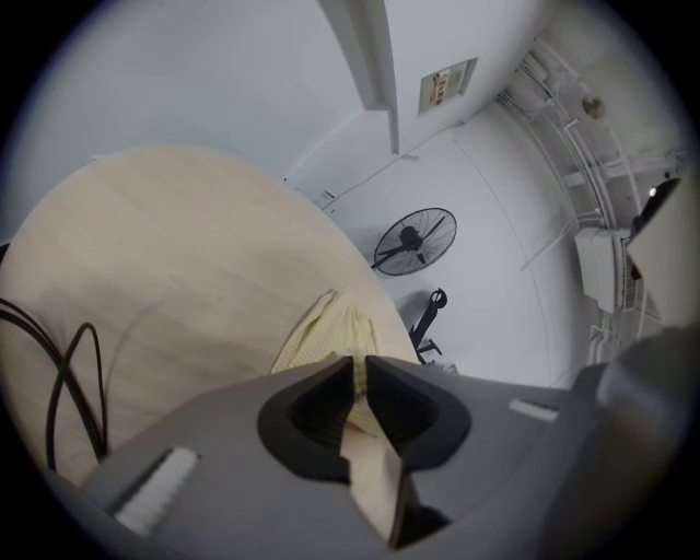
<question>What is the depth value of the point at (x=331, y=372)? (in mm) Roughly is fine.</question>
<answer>80</answer>
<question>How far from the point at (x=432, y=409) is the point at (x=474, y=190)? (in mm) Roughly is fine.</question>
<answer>2055</answer>
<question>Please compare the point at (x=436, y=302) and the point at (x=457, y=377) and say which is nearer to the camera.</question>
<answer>point at (x=457, y=377)</answer>
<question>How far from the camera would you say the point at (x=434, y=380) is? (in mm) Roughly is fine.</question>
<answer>64</answer>
